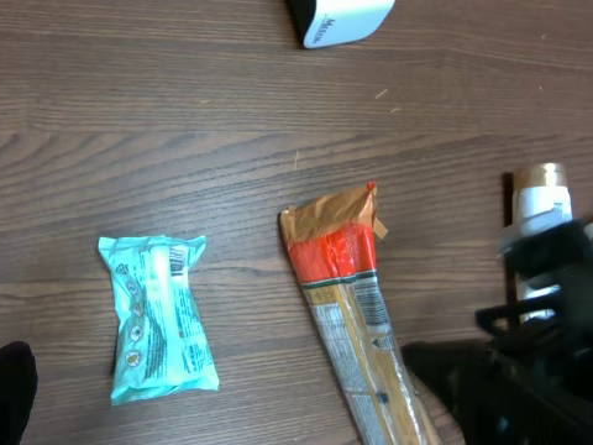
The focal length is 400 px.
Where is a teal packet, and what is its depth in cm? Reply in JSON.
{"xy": [164, 357], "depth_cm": 30.5}
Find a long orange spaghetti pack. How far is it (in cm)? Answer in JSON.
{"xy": [329, 228], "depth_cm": 32.5}
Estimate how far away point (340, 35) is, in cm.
40.2
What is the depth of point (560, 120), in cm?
49.1
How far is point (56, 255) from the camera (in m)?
0.325
